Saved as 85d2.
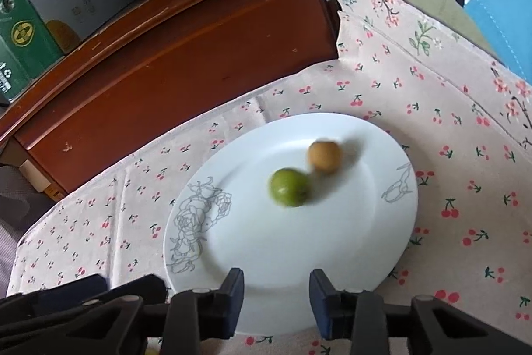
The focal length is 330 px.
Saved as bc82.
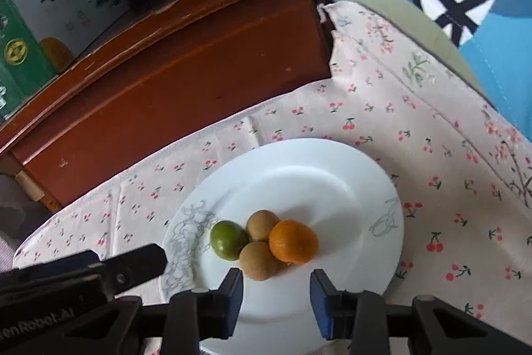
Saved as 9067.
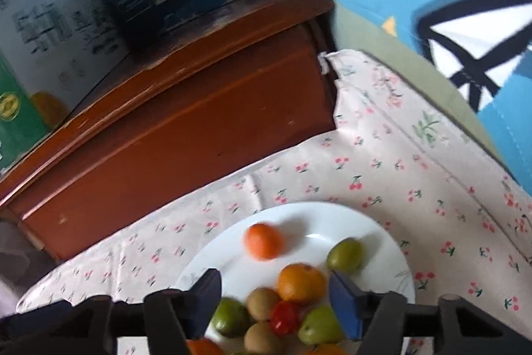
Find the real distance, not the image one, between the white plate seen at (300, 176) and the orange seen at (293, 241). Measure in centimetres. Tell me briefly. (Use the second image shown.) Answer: My estimate is 9.0 centimetres.
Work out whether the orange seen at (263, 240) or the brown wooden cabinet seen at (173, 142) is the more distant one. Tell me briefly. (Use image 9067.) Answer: The brown wooden cabinet is more distant.
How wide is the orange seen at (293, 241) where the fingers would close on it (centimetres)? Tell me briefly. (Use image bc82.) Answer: Roughly 3.5 centimetres.
